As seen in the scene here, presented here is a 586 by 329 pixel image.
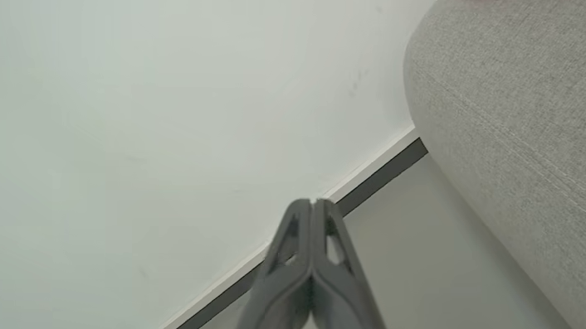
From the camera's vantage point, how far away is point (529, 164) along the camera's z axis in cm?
23.2

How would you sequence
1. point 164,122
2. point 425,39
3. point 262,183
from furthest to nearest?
1. point 262,183
2. point 164,122
3. point 425,39

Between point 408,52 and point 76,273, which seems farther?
point 76,273

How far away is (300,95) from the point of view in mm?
685

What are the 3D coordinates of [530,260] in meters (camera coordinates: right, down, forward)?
(0.159, 0.064, 0.257)

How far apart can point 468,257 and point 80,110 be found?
0.638m

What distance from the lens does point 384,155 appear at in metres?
0.755

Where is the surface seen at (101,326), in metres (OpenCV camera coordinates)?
(-0.430, 0.363, 0.910)

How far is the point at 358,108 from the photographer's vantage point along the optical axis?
711mm

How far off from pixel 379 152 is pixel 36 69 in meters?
0.569

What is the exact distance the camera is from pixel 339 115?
71.3cm

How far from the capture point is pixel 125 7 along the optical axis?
0.588 m

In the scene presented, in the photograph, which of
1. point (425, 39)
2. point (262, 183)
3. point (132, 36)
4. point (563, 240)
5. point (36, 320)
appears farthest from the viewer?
point (36, 320)

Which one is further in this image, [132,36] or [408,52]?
[132,36]

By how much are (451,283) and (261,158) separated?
1.248 feet

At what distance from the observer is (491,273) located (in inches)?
21.23

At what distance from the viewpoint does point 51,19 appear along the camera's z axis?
1.922 ft

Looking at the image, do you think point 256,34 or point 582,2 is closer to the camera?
point 582,2

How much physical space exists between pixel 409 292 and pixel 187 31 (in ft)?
1.705

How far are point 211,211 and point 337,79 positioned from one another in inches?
13.54

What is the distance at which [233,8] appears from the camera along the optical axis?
60.6cm

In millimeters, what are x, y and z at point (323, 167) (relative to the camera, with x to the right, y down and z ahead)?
(57, 5, 764)

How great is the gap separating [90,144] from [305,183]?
375mm
